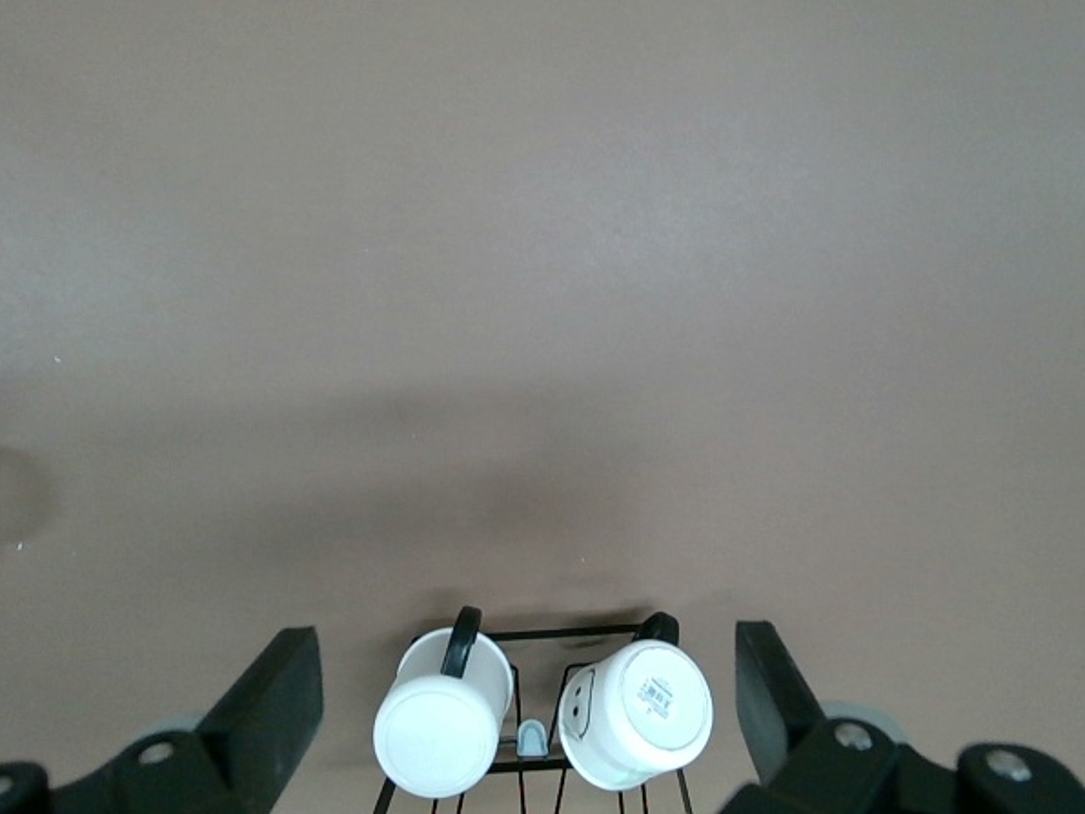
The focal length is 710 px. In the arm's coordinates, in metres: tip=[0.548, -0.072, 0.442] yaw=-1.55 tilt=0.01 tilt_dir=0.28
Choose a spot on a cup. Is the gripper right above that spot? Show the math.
Cup: at (445, 709)
Where the gripper would land: (560, 395)
Offset right in the picture ≈ -0.079 m
Offset up in the picture ≈ -0.194 m
Picture right, in the arm's axes = (cos(yaw), sin(yaw)) = (cos(-1.55), sin(-1.55)) = (0.021, -1.000)
Picture up, in the arm's axes = (-sin(yaw), cos(yaw)) = (1.000, 0.021)
Move = offset right × picture right + offset up × picture up = -0.079 × (0.021, -1.000) + (-0.194) × (1.000, 0.021) = (-0.196, 0.075) m
Target = tip + move = (0.548, -0.072) + (-0.196, 0.075) = (0.352, 0.003) m
Distance to move = √((-0.196)² + 0.075²) = 0.210 m
Lined up (within 0.02 m)? 0.210 ≥ 0.02, so no
